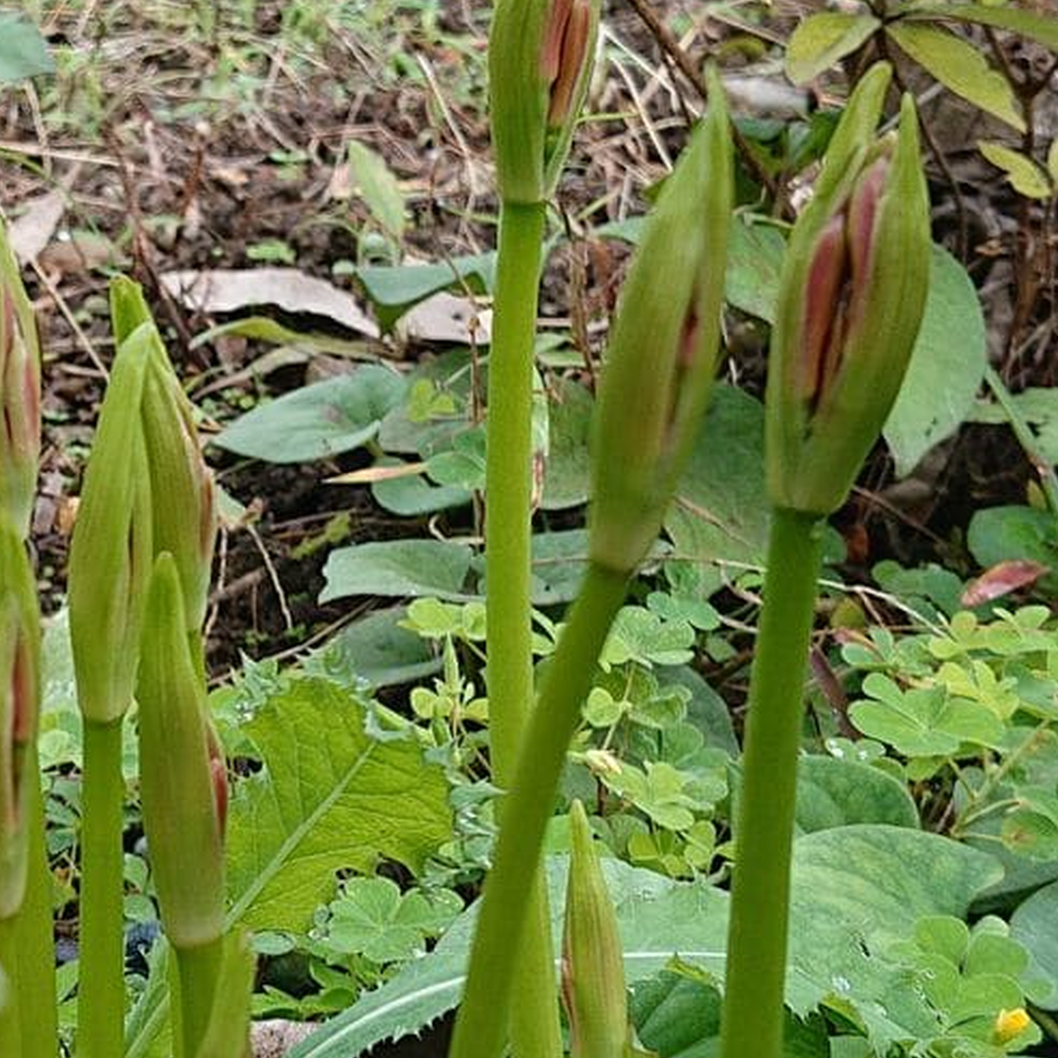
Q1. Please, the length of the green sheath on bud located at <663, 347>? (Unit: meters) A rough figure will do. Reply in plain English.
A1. A ruler laid along the green sheath on bud located at <663, 347> would read about 0.06 metres.

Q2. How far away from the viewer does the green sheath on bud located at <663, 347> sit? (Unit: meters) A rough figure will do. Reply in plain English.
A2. The range from the camera to the green sheath on bud located at <663, 347> is 0.36 metres.

